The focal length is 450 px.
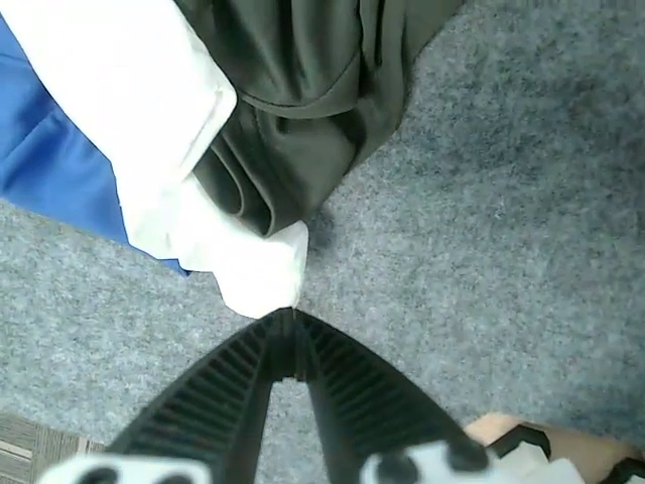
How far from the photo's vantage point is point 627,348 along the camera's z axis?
208mm

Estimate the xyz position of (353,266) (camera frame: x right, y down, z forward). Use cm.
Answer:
(1.5, 1.1, 21.7)

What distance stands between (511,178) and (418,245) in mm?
49

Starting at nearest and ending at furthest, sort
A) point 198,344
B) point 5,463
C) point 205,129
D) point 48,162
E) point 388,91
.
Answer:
point 205,129 → point 388,91 → point 48,162 → point 198,344 → point 5,463

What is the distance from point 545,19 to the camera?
182mm

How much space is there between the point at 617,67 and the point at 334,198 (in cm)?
12.7

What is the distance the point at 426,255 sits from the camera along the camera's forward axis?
8.32 inches

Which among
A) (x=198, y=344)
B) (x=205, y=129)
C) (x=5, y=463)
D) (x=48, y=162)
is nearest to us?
(x=205, y=129)

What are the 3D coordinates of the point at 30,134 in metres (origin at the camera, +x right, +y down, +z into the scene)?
(-0.127, -0.047, 0.200)

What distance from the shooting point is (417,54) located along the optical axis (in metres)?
0.191

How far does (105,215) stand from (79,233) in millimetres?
28

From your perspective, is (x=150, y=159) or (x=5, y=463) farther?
(x=5, y=463)

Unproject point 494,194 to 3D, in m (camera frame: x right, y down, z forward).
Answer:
(0.076, -0.021, 0.201)

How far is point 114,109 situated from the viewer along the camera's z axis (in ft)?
0.534

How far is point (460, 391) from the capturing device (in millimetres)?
224

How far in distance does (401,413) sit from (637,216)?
168 millimetres

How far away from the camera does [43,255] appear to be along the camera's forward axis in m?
0.235

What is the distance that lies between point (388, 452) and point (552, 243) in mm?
158

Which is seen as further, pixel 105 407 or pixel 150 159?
pixel 105 407

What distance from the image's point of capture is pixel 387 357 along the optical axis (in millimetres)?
226

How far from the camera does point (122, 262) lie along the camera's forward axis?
0.233 metres

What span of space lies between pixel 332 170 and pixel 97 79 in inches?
3.62

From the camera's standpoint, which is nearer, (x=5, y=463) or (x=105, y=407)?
(x=105, y=407)
